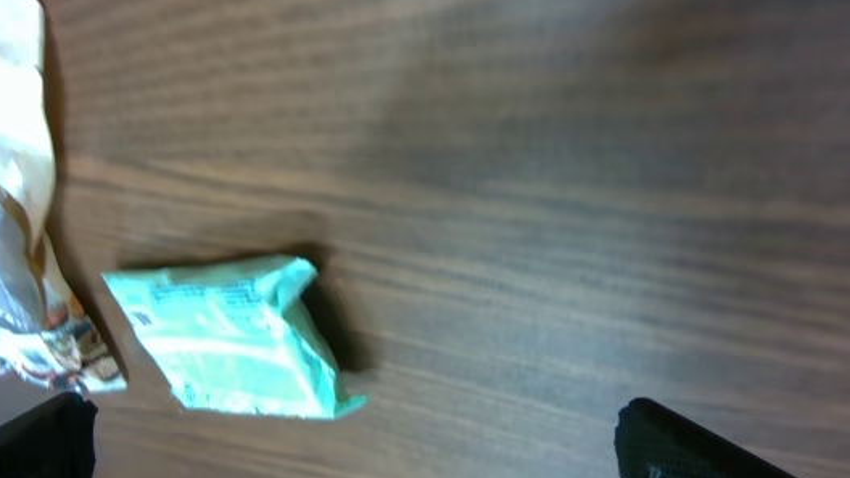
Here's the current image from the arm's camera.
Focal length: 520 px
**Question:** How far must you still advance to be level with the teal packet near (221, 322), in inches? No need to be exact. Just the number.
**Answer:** 4

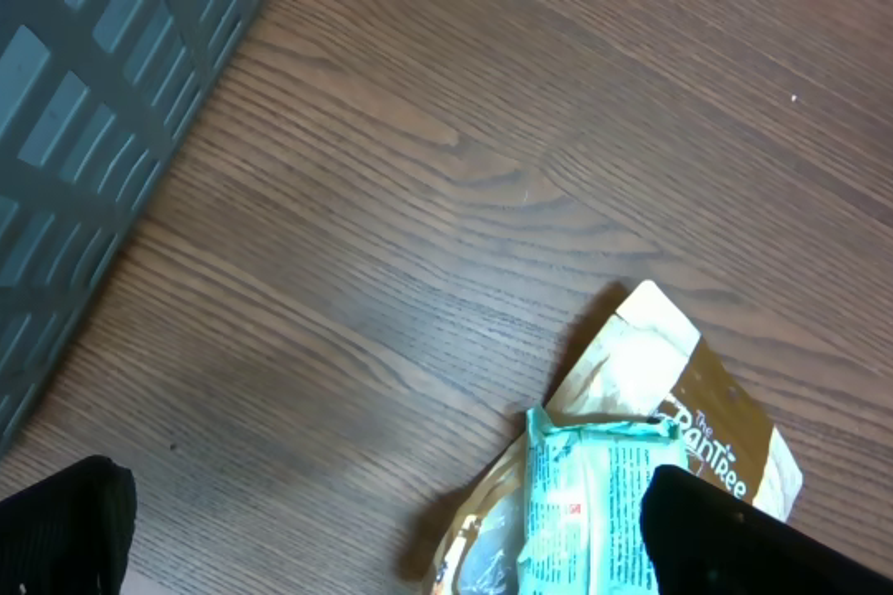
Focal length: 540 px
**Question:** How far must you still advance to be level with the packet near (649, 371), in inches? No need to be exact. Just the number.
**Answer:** 6

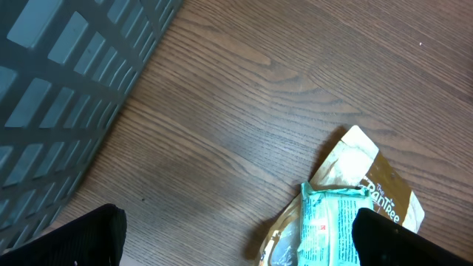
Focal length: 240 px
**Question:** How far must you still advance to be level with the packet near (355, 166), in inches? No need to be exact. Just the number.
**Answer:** 6

